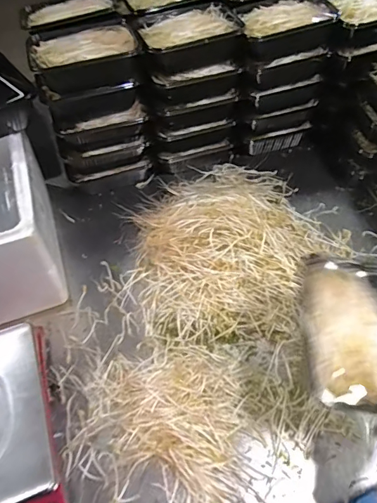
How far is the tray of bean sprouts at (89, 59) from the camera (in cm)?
77.3
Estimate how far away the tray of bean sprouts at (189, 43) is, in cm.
80.7
